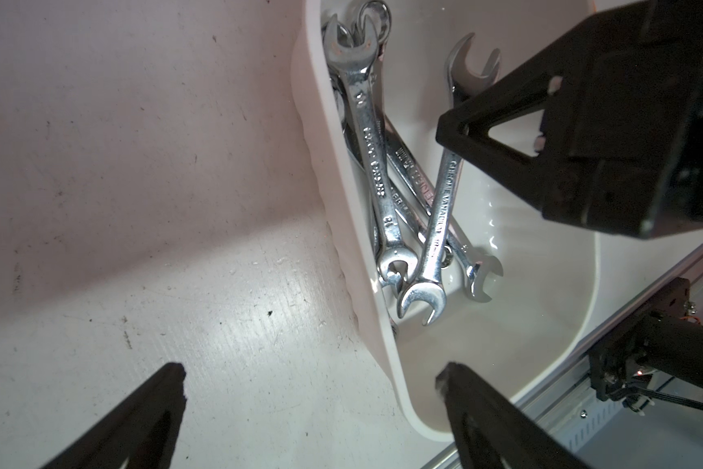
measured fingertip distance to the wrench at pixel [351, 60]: 151 mm
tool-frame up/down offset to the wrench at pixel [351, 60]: up: 96 mm
